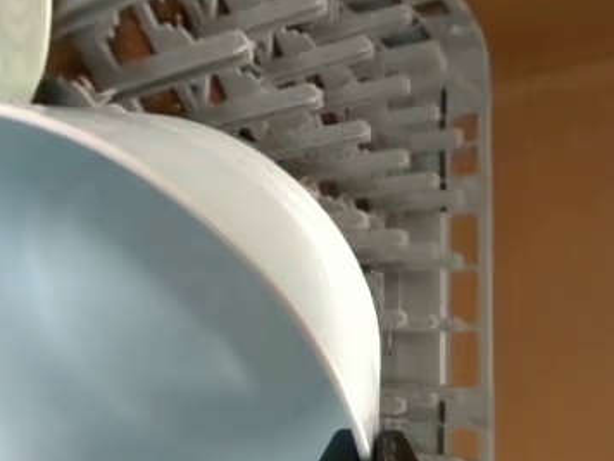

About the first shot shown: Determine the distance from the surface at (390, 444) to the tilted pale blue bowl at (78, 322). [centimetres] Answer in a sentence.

The distance separating the surface at (390, 444) and the tilted pale blue bowl at (78, 322) is roughly 10.2 centimetres.

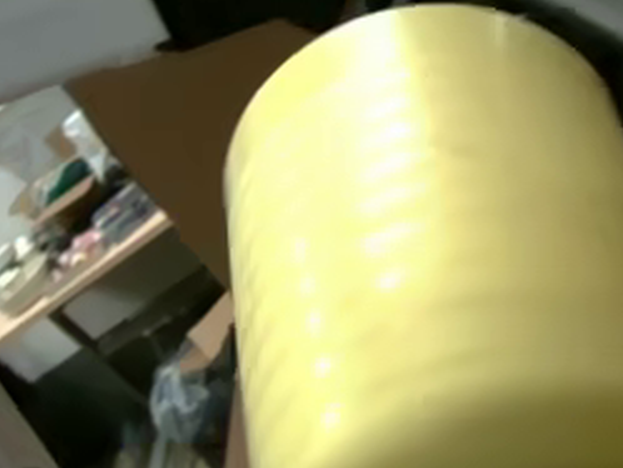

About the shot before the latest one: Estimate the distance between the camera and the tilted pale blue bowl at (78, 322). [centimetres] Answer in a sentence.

The camera's distance to the tilted pale blue bowl at (78, 322) comes out to 15.2 centimetres.

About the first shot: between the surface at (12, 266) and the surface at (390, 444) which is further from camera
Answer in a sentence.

Out of the surface at (12, 266) and the surface at (390, 444), the one further from the camera is the surface at (12, 266).

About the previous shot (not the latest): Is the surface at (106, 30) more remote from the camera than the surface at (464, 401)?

no

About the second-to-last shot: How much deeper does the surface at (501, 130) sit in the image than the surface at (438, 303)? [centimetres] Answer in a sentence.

The range offset of the surface at (501, 130) beyond the surface at (438, 303) is 15.5 centimetres.

